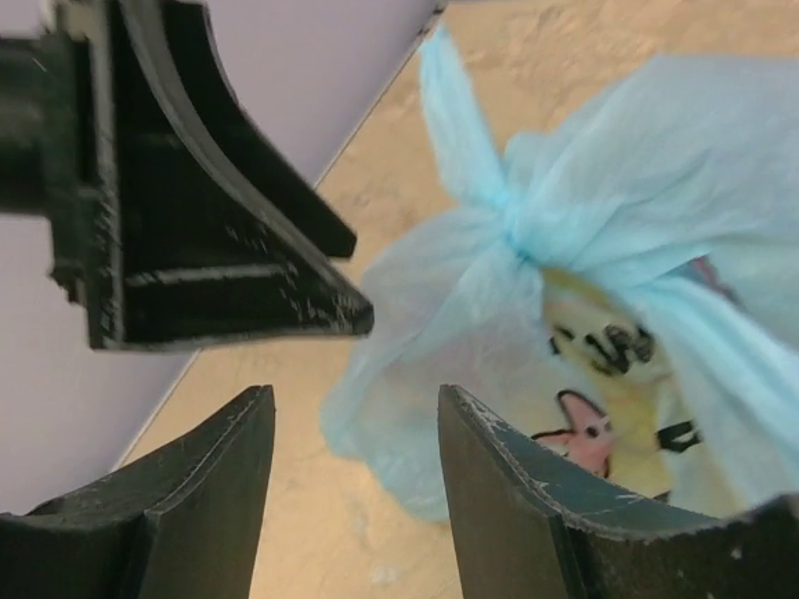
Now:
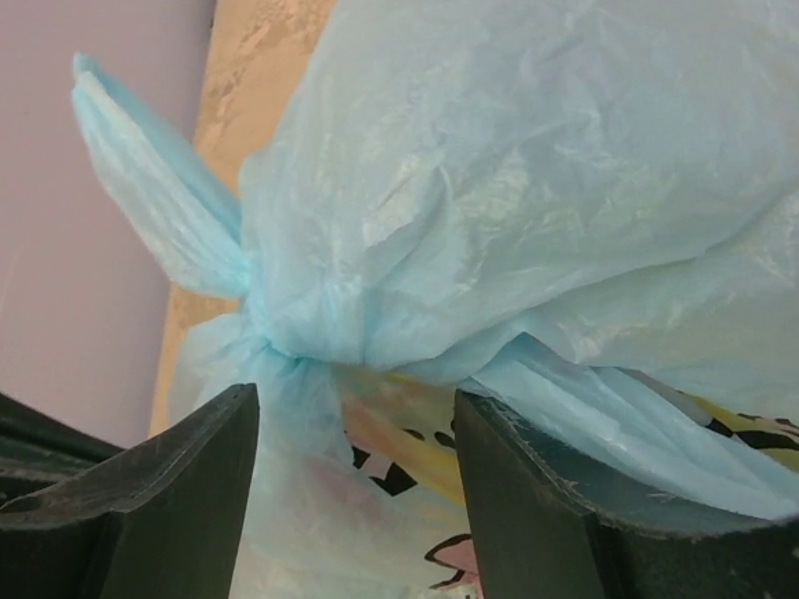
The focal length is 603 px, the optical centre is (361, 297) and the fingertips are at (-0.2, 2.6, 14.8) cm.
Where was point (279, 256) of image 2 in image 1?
[549, 184]
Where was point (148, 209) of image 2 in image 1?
[448, 135]
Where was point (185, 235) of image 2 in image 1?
[467, 159]
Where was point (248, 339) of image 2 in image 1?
[494, 227]
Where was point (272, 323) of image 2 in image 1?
[520, 222]
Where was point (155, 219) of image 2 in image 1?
[451, 142]
